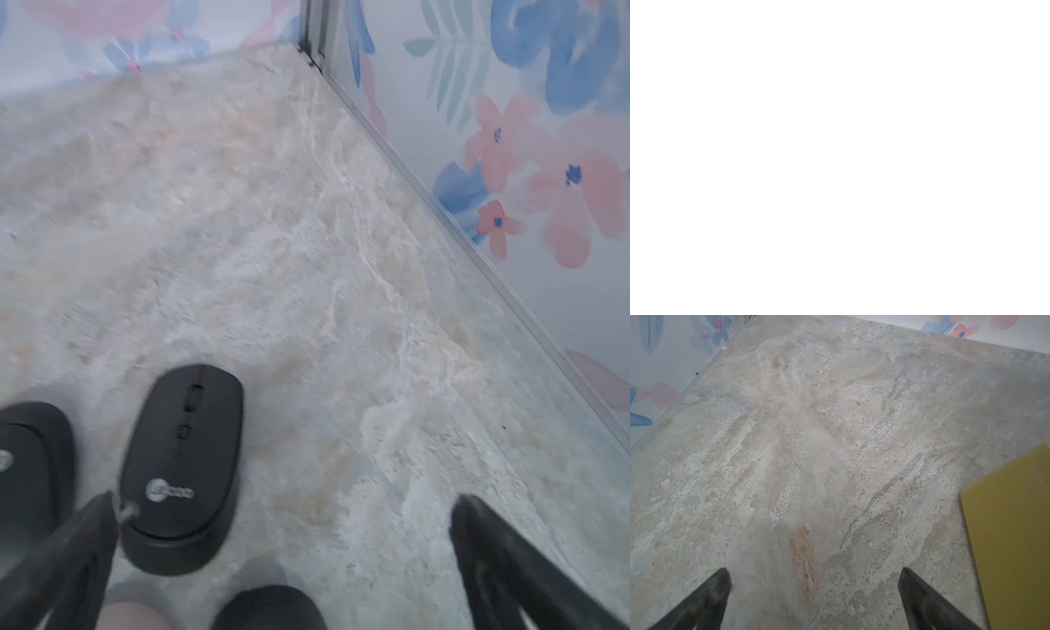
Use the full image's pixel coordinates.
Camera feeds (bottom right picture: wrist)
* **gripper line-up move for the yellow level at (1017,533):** Right by 13.8 centimeters; up by 0.1 centimeters
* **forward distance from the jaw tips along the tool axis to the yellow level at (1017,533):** 2.8 centimeters
